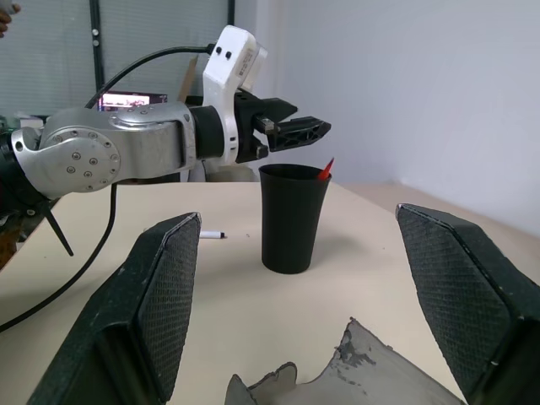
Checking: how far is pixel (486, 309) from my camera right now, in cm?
Maybe 6.3cm.

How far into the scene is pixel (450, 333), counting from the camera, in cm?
Pixel (450, 333) sits about 7.4cm away.

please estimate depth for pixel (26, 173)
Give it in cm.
About 23.4cm.

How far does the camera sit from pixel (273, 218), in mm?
361mm, roughly.

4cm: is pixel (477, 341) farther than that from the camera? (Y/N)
Y

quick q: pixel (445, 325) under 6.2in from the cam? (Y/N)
Y

